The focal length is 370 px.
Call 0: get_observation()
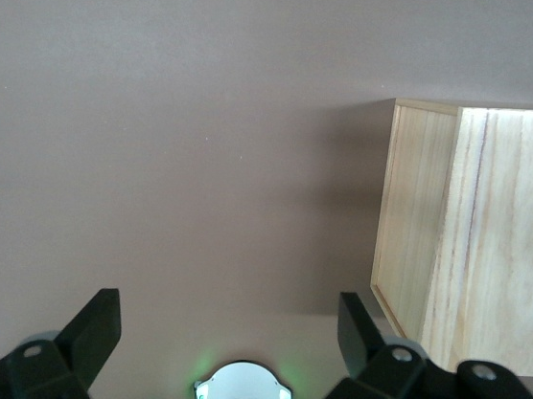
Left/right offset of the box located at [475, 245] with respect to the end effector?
right by 27.5 centimeters

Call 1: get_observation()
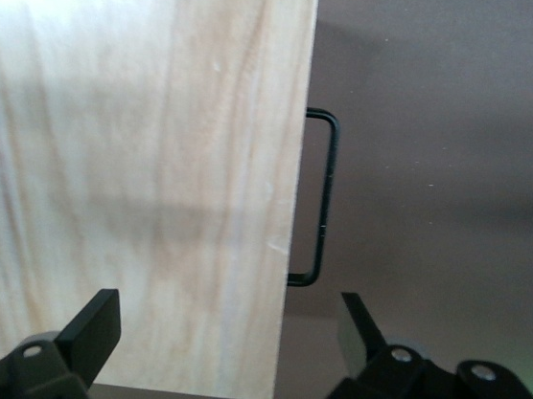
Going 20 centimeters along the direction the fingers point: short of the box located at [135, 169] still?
no

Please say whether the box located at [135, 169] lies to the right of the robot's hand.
no

